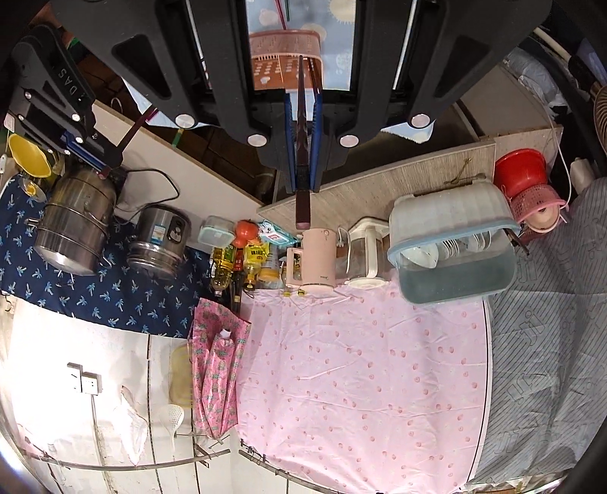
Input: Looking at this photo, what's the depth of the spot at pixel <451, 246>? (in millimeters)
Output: The camera is separated from the spot at pixel <451, 246> by 641 mm.
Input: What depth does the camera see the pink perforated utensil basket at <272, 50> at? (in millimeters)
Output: In camera coordinates, the pink perforated utensil basket at <272, 50> has a depth of 242 mm.
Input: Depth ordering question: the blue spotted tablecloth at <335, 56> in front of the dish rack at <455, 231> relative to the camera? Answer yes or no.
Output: Yes
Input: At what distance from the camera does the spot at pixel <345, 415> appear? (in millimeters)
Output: In camera coordinates, the spot at pixel <345, 415> has a depth of 743 mm.
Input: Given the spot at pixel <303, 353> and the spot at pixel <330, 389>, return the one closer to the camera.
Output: Checking the spot at pixel <303, 353> against the spot at pixel <330, 389>, the one with less depth is the spot at pixel <330, 389>.
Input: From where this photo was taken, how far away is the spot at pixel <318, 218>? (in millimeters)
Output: The z-distance from the camera to the spot at pixel <318, 218> is 858 mm.
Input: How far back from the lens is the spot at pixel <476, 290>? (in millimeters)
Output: From the viewpoint of this photo, the spot at pixel <476, 290> is 556 mm away.
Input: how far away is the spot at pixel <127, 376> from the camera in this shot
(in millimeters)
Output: Measured from the camera, the spot at pixel <127, 376> is 798 mm away.
